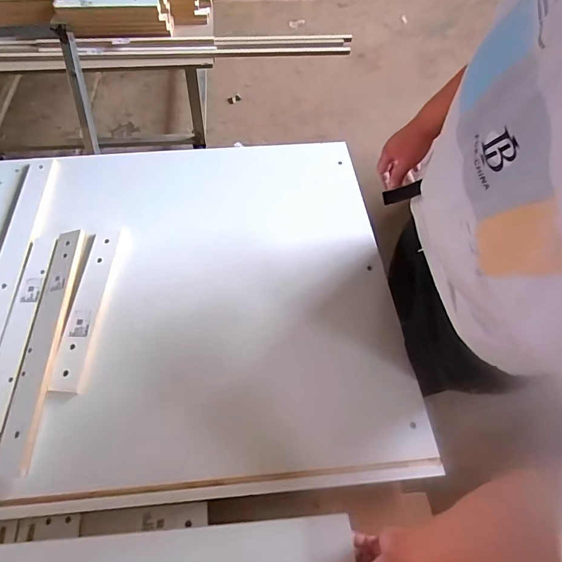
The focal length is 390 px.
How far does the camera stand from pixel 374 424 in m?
0.796

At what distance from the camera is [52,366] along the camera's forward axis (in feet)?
2.433

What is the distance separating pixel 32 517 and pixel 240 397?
1.281 ft

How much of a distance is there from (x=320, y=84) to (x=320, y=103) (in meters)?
0.111

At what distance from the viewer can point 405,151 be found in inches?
26.95

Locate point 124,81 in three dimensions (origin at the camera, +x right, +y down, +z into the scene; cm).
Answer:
(-82.2, -105.6, 186.5)

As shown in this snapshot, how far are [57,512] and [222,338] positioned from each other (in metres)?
0.400

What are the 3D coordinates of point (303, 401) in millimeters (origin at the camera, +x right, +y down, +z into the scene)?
(40, 229, 829)

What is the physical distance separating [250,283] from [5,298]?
52.8 centimetres

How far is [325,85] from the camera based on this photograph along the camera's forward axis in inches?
82.94

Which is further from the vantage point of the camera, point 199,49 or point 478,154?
point 199,49

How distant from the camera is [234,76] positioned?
1930 mm

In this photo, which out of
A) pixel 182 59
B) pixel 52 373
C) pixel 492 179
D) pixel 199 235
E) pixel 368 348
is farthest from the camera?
pixel 182 59

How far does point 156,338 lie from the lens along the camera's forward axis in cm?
84.1

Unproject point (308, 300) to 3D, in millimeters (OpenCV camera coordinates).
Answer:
(59, 35, 920)

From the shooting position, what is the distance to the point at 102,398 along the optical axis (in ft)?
2.483

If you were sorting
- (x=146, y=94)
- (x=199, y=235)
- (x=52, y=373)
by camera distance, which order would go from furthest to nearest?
(x=146, y=94)
(x=199, y=235)
(x=52, y=373)

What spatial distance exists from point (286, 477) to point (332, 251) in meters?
0.481

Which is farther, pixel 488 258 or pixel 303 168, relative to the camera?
pixel 303 168

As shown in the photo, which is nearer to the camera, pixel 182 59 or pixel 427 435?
pixel 427 435

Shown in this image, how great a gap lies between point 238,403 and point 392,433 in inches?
11.48

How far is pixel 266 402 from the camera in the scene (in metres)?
0.829

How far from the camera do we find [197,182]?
1013 millimetres
